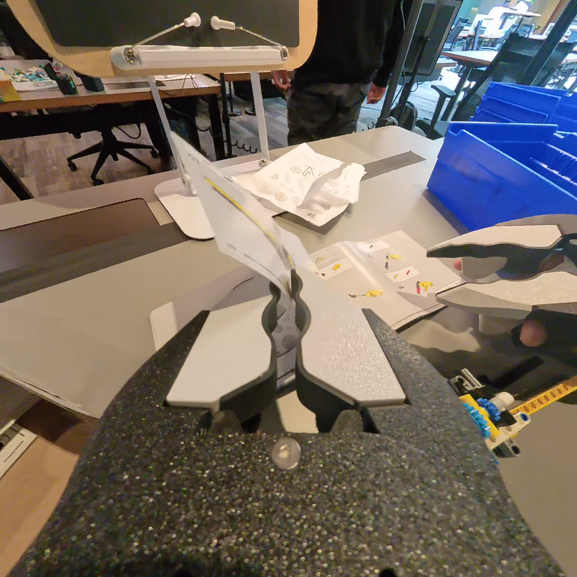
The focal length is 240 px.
Q1. Measure how much further back point 69,109 is relative to point 315,194.
A1. Approx. 0.767 metres.

Q2. Measure how much further back point 403,285 is relative to point 497,446.
A2. Approx. 0.114 metres.

Q3. Measure how much further back point 199,261 is relative to point 109,431.
A3. Approx. 0.235 metres.

Q4. How distant is point 69,109 from point 497,446?
A4. Approx. 1.808 metres.

